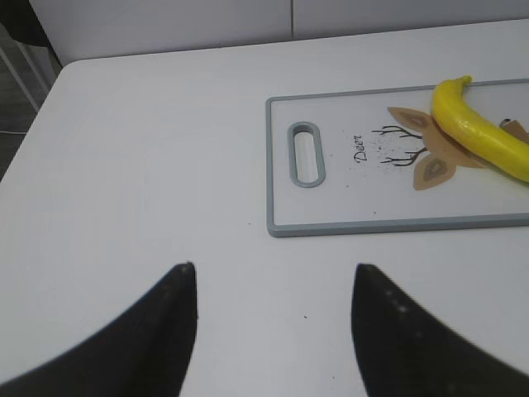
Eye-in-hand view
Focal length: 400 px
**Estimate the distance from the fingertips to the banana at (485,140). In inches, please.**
15.6 inches

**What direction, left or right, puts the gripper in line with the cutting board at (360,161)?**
Right

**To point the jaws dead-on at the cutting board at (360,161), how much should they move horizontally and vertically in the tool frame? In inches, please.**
Right: 4.1 inches, down: 2.6 inches

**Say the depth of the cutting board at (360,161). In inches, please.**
18.5 inches

